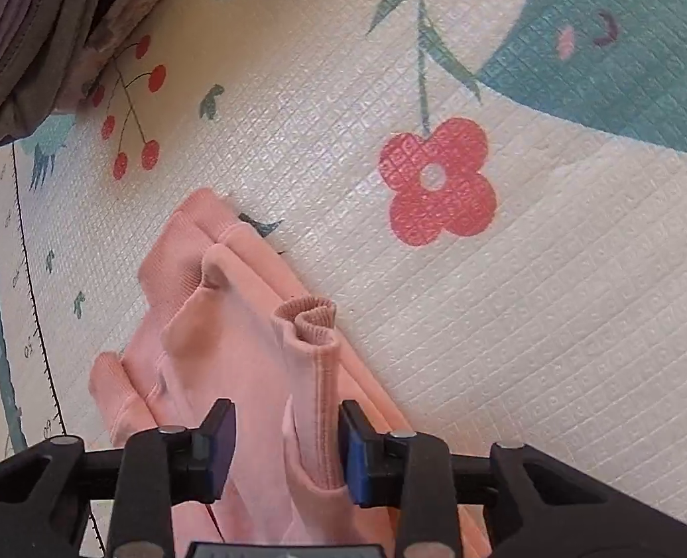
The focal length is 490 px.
Q1. Let me know the depth of pixel x=342, y=21. No need to be exact.
A1. 24 cm

Q2. Range to pixel x=463, y=150? No need to be exact.
A2. 20 cm

Q3. How far back from the lens is pixel x=597, y=245? No need to be exact.
A3. 17 cm

Q4. Pixel x=412, y=286 and pixel x=124, y=327: which of them is farther from the lens?
A4. pixel x=124, y=327

Q5. Range to pixel x=394, y=166? No need to be exact.
A5. 22 cm

Q6. What distance is pixel x=249, y=392 from the camera at? No need to be exact.
A6. 22 cm

